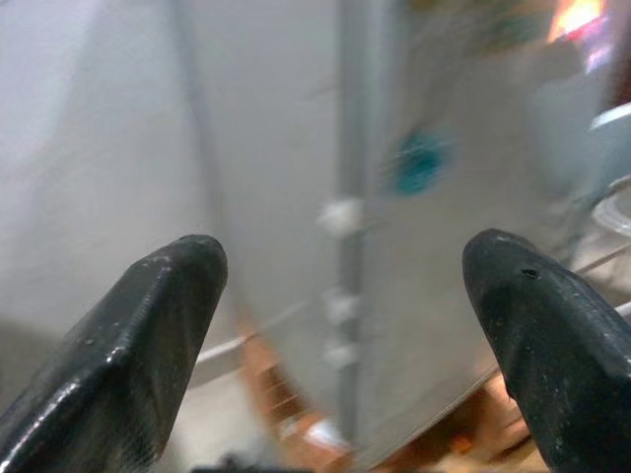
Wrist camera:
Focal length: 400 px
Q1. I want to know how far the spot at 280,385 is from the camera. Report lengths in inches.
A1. 32.3 in

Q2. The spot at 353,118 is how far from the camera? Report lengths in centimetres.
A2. 35.6 cm

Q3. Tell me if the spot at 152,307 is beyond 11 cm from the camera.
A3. no

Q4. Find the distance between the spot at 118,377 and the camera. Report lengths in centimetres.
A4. 5.7 cm

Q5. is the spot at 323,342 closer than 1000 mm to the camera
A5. yes

